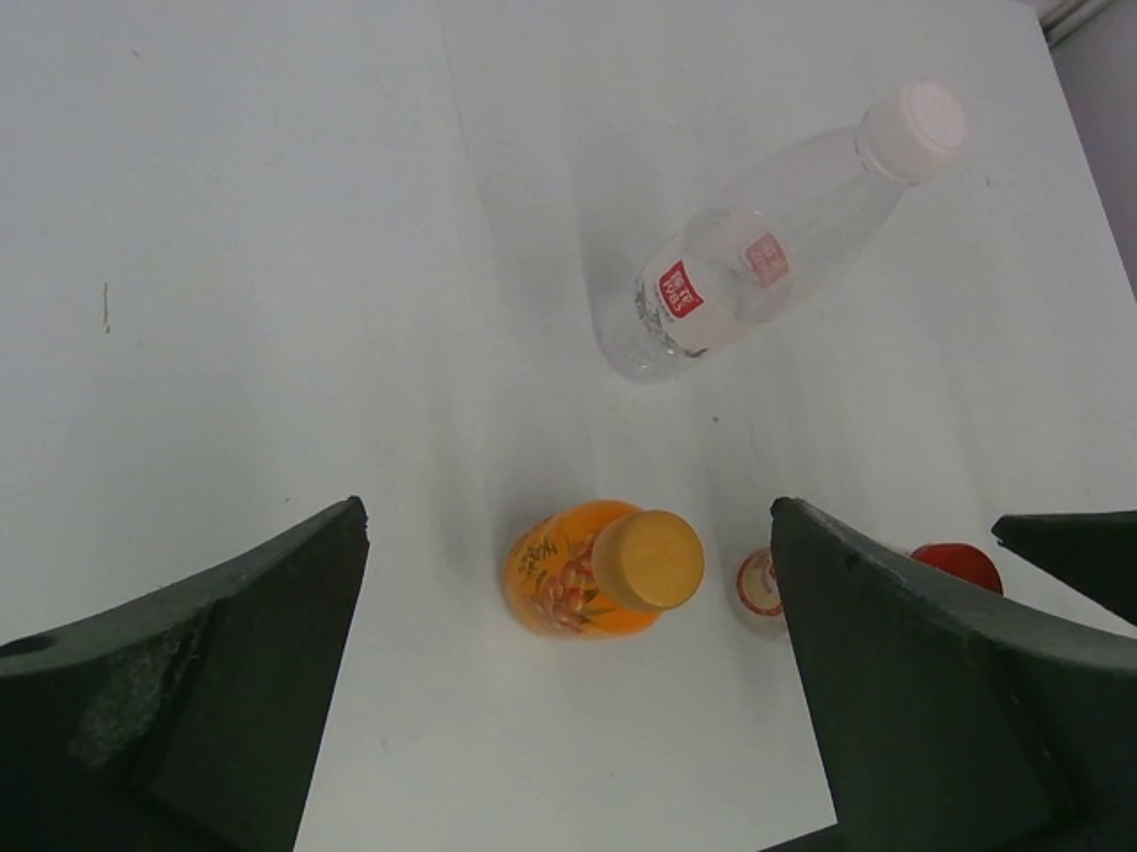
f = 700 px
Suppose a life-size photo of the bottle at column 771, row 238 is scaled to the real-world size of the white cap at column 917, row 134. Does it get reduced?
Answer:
Yes
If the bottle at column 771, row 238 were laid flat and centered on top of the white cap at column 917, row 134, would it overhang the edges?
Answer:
Yes
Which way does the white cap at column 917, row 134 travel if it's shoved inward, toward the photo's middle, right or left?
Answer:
Left
